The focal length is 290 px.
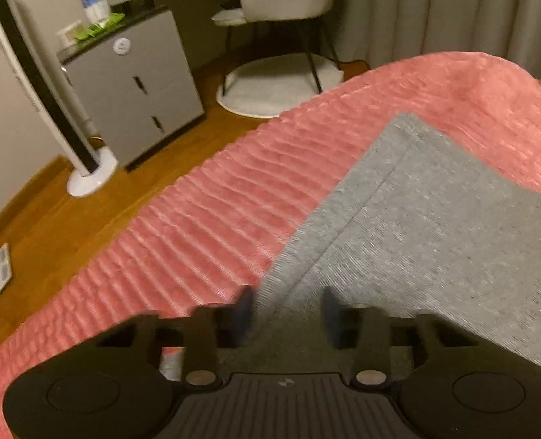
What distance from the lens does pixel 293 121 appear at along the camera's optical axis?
269 millimetres

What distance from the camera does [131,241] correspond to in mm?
217

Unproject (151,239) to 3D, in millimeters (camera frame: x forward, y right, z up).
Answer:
(214, -94, -15)

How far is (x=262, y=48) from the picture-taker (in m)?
1.431

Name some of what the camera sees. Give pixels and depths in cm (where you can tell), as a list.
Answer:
- grey cabinet [128, 67]: 82.7 cm
- white tower fan [38, 80]
- bedspread [206, 235]: 20.8 cm

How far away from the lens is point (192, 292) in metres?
0.183

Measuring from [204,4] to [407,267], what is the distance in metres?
1.455

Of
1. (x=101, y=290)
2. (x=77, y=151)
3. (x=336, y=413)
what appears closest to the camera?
(x=336, y=413)

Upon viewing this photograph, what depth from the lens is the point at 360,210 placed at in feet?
0.613

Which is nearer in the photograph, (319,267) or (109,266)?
(319,267)

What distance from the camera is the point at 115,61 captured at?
77.9 centimetres

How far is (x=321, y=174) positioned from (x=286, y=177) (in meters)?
0.027

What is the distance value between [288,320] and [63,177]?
1581 mm

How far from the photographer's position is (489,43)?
672 mm

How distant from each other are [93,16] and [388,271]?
1373mm

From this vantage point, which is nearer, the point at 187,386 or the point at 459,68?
the point at 187,386

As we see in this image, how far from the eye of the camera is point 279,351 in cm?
14.6

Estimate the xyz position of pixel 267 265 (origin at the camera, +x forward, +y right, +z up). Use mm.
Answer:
(187, -2, -30)
